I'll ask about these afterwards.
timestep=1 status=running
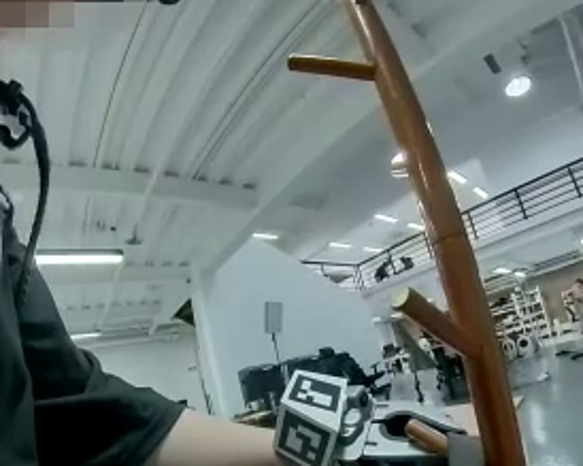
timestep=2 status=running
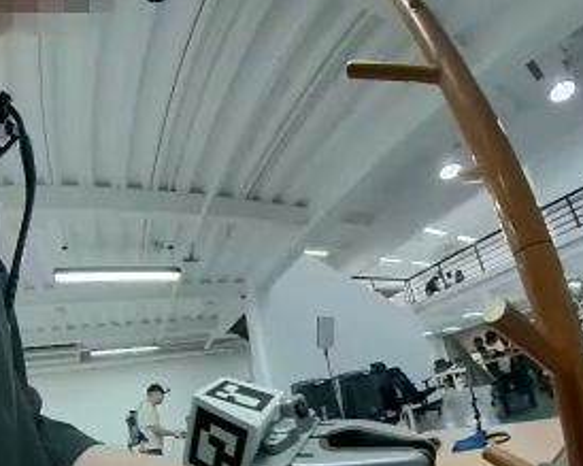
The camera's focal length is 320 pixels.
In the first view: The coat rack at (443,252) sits 24cm from the camera.
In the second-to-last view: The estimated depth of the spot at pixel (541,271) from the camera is 476cm.
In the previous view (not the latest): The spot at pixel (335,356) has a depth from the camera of 484cm.
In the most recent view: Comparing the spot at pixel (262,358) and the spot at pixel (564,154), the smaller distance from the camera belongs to the spot at pixel (262,358).
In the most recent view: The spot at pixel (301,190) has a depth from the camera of 302cm.
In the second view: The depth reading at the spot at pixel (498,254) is 516cm.
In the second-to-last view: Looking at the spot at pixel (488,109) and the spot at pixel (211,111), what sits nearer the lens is the spot at pixel (211,111).
